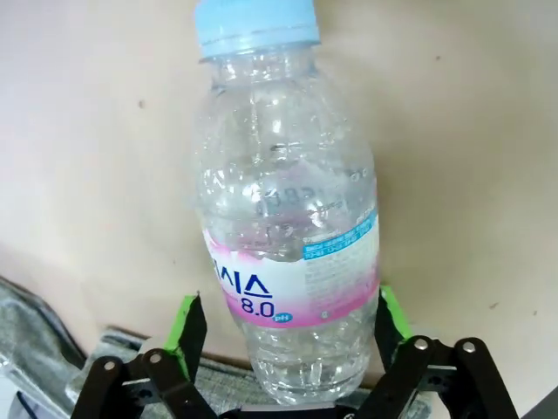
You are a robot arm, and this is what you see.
Measured from the camera, the bottle seen at [287, 244] is 3.3 inches away.
Measured from the camera, the point at [30, 182] is 6.6 inches away.
Measured from the camera, the point at [302, 294] is 3.6 inches away.
Measured from the camera, the point at [91, 25] is 4.1 inches away.
Measured from the camera, the point at [23, 378] is 9.0 inches away.
